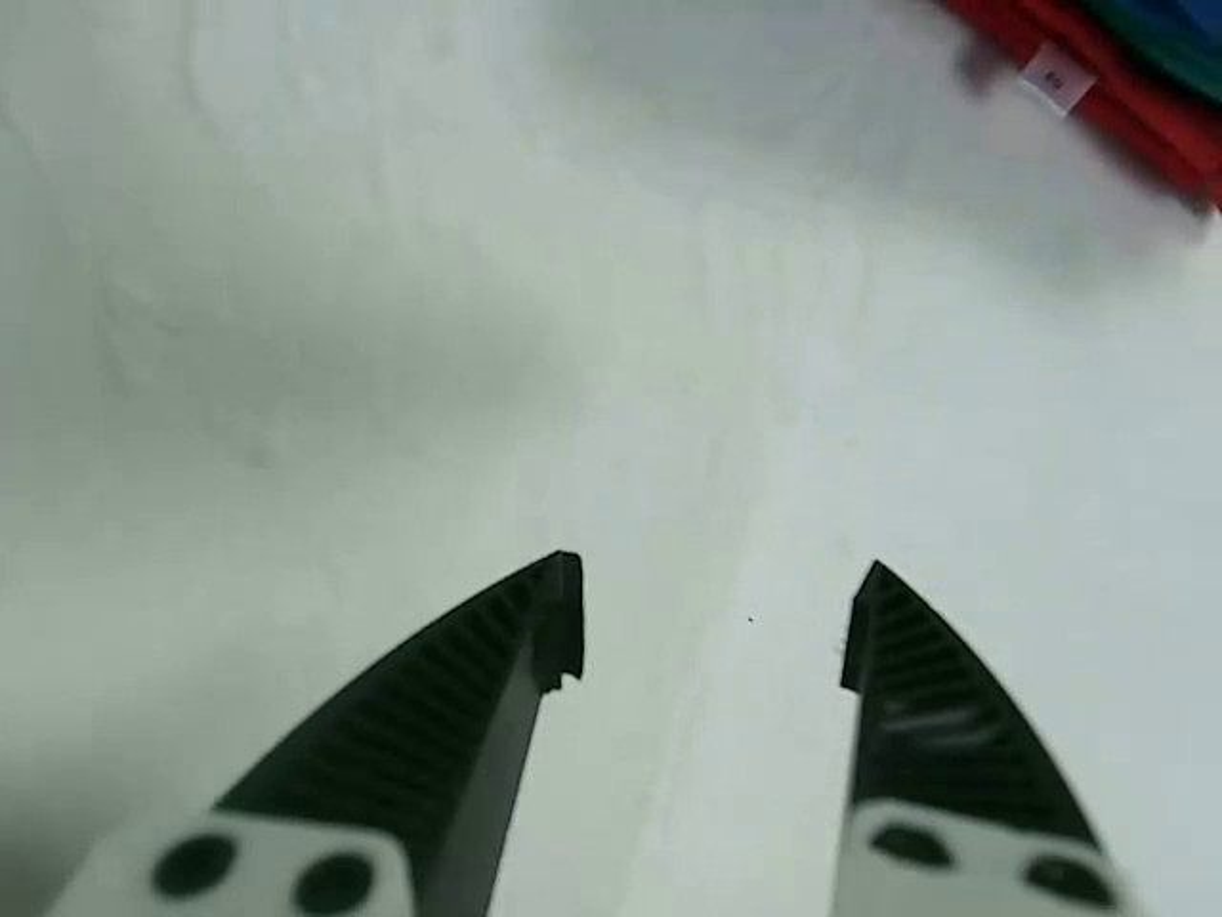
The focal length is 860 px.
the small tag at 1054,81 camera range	194mm
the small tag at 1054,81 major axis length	14mm
